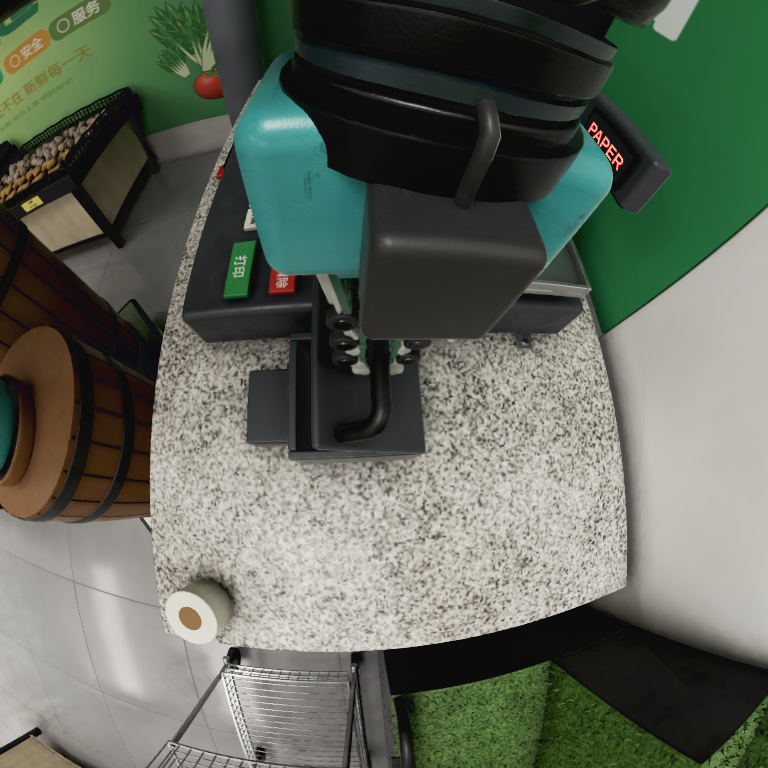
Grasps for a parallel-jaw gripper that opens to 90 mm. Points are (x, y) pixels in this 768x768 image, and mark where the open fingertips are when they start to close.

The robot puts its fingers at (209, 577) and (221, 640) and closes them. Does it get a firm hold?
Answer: Yes

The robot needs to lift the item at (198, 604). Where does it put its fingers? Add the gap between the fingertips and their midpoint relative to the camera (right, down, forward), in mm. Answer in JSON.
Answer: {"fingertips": [[179, 579], [228, 637]], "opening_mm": 85, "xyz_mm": [-199, 248, 270]}

